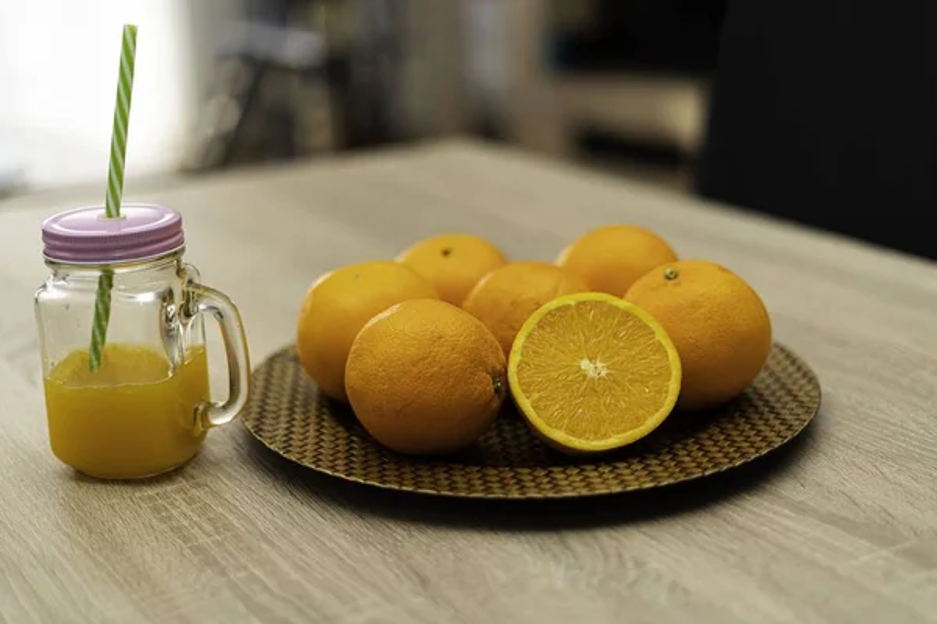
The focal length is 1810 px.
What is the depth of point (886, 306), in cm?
116.9
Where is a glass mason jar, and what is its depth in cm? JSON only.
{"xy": [136, 348], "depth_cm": 89.4}
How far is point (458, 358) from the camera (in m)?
0.865
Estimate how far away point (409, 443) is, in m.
0.874
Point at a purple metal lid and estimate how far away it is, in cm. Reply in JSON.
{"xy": [111, 234], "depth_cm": 85.1}
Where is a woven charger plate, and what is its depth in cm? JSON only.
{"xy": [519, 448], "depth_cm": 90.4}
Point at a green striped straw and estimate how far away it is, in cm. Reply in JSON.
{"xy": [113, 192], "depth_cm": 85.6}
